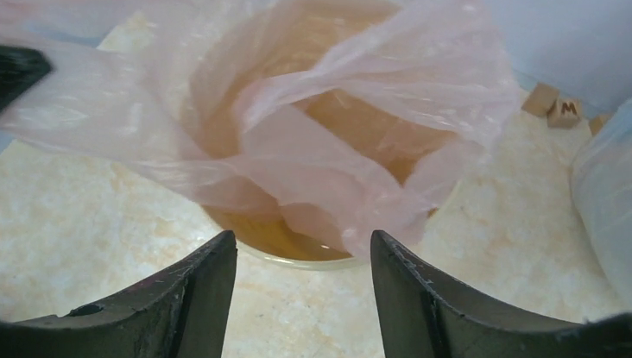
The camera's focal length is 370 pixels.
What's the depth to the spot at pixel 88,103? roughly 21.9 centimetres
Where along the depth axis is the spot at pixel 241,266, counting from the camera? roughly 50.8 centimetres
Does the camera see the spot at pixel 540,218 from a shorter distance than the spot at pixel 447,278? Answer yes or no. no
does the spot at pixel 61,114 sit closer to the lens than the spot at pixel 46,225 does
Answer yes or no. yes
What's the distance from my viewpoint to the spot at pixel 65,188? roughly 57.6 centimetres
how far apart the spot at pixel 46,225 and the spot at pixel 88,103 roughly 45.6 centimetres
